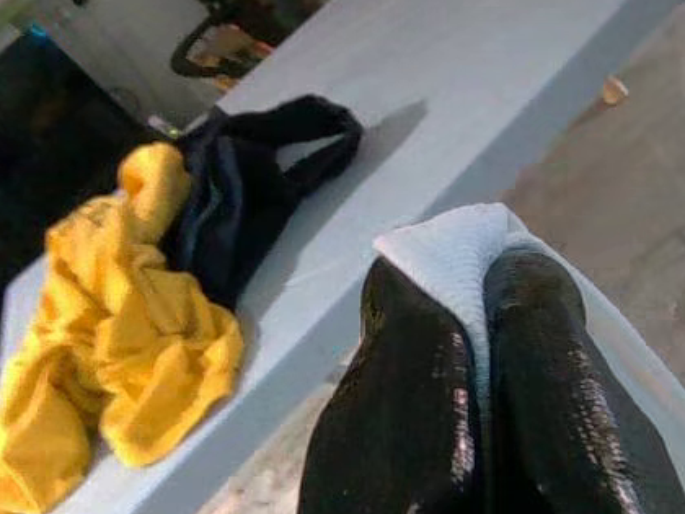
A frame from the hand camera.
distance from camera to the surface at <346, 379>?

The surface at <346, 379> is at a depth of 7.1 cm.

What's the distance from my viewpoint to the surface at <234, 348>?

The distance between the camera and the surface at <234, 348> comes out to 51.3 cm.

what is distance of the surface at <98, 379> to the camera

The depth of the surface at <98, 379> is 55.3 cm.

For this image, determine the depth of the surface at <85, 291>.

Relative to the camera, the surface at <85, 291> sits at a depth of 57.8 cm.

